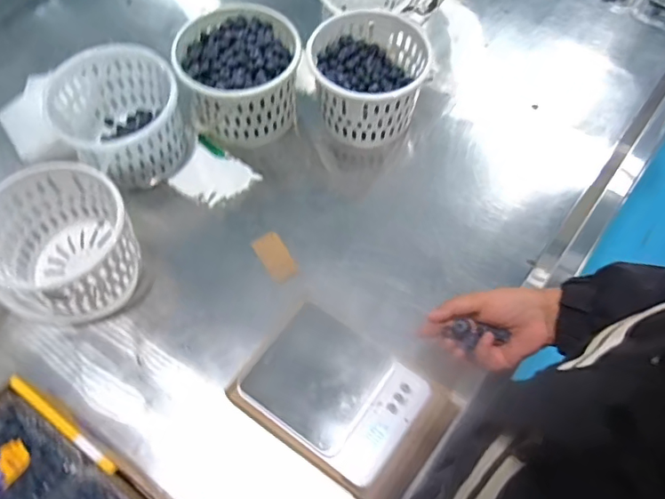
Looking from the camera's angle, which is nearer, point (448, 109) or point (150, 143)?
point (150, 143)

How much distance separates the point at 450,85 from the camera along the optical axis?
952mm

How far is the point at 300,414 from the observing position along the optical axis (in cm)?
53.8

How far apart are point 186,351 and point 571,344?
464mm

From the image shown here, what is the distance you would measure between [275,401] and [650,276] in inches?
15.23

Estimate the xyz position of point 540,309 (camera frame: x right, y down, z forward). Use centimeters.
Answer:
(19.4, 5.7, 46.5)

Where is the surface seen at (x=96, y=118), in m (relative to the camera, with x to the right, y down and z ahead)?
(-0.367, -0.200, 0.830)

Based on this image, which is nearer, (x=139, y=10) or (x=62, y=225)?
(x=62, y=225)

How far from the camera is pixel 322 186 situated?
807 mm

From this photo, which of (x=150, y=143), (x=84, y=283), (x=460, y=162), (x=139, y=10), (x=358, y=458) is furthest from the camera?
(x=139, y=10)

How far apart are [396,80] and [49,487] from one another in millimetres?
720

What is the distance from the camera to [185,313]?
0.698m

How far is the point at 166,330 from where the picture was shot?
2.224 ft

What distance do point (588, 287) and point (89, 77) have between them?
2.449 feet

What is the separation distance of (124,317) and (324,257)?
28.8cm

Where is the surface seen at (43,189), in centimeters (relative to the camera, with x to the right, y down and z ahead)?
(-38.0, -7.6, 69.1)

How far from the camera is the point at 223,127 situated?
791 mm

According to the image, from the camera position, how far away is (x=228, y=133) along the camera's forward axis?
79.8 cm

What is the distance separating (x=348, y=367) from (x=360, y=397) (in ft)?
0.121

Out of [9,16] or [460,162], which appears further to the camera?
[9,16]

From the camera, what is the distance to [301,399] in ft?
1.795

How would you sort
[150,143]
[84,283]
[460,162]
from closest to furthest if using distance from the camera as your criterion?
[84,283] → [150,143] → [460,162]

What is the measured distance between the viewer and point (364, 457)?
0.530m
